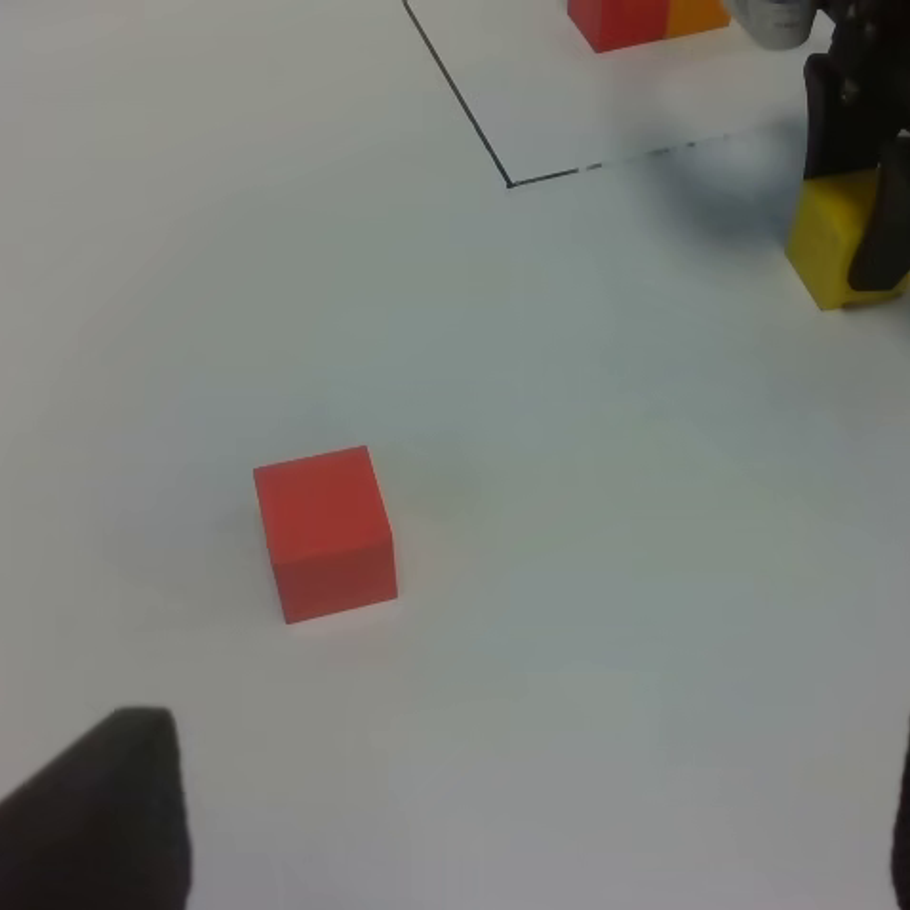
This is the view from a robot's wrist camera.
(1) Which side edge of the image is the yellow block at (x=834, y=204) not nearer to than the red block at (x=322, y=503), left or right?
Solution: Left.
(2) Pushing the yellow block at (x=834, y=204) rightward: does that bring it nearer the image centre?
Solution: No.
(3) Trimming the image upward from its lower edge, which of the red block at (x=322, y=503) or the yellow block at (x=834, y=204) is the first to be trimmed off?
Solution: The red block.
